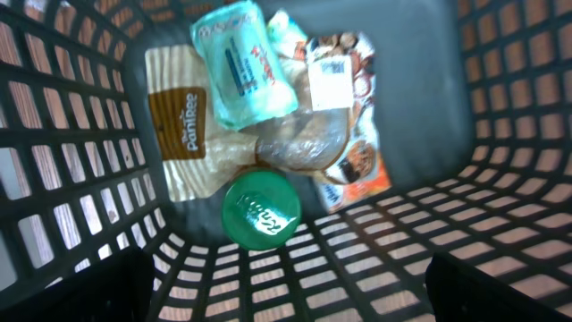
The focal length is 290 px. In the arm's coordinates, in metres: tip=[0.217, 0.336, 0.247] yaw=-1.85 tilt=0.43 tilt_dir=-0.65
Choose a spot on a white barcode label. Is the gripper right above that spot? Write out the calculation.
White barcode label: pixel (331, 70)
Going straight down, the gripper lands at: (256, 191)
Gap right in the picture: about 0.069 m
Gap up in the picture: about 0.110 m
Picture right, in the arm's axes = (cos(yaw), sin(yaw)) = (cos(-1.85), sin(-1.85)) = (-0.276, -0.961)
Picture up, in the arm's axes = (-sin(yaw), cos(yaw)) = (0.961, -0.276)
Move = gap right * picture right + gap up * picture up = 0.069 * (-0.276, -0.961) + 0.110 * (0.961, -0.276) = (0.087, -0.097) m
Target = tip + move = (0.217, 0.336) + (0.087, -0.097) = (0.304, 0.239) m
Length of the move = sqrt(0.087^2 + (-0.097)^2) = 0.130 m
Lined up (within 0.02 m)? 0.130 >= 0.02, so no
